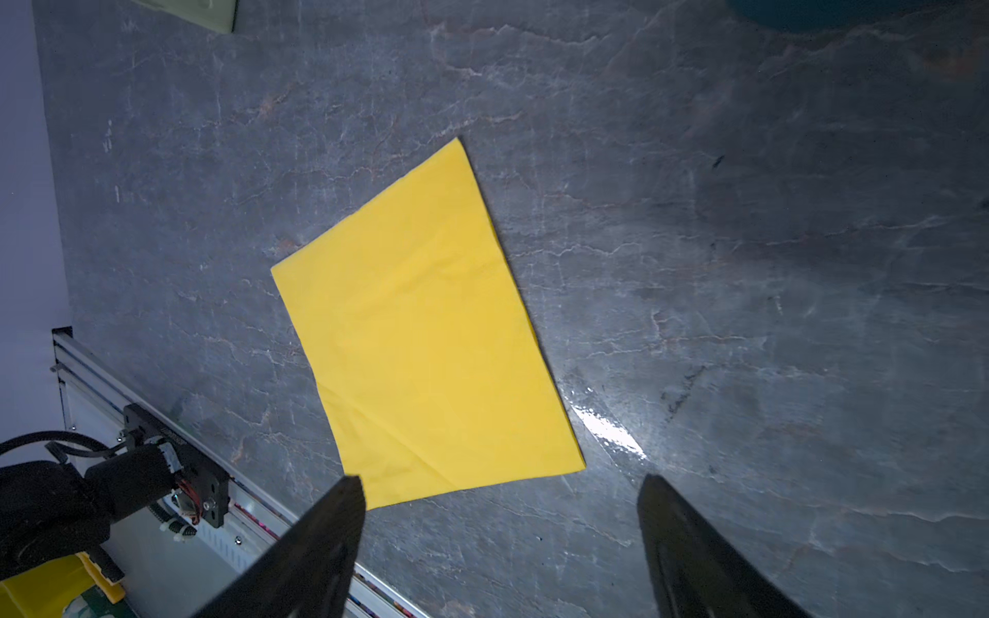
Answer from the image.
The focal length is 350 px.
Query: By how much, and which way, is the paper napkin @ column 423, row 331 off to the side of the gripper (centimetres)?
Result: To be in line with the paper napkin @ column 423, row 331, the fingertips should slide 5.1 cm left.
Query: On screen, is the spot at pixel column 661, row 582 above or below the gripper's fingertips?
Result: In the shot, the spot at pixel column 661, row 582 is below the gripper's fingertips.
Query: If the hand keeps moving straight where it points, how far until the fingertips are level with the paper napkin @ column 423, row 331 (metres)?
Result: Along where the gripper points, the separation between its tips and the paper napkin @ column 423, row 331 is 0.144 m.
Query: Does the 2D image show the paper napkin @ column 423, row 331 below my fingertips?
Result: No.
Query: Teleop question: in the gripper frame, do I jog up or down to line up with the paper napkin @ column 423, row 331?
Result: In the gripper's frame, pointing straight at the paper napkin @ column 423, row 331 requires the gripper to move down.
